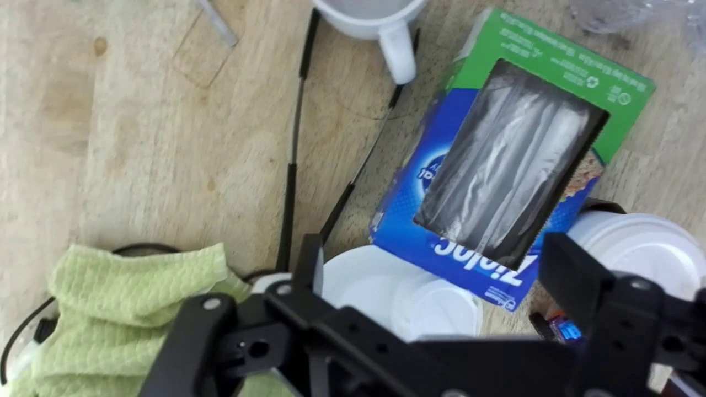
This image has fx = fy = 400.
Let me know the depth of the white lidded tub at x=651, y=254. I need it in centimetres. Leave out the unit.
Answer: 29.0
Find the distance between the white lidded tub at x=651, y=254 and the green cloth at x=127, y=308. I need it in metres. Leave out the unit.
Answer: 0.434
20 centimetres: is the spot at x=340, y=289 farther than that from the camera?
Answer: Yes
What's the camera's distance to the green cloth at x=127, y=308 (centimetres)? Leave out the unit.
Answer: 37.2
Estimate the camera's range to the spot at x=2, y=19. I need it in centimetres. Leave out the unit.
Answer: 36.8
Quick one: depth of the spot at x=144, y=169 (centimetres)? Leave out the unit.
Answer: 38.9
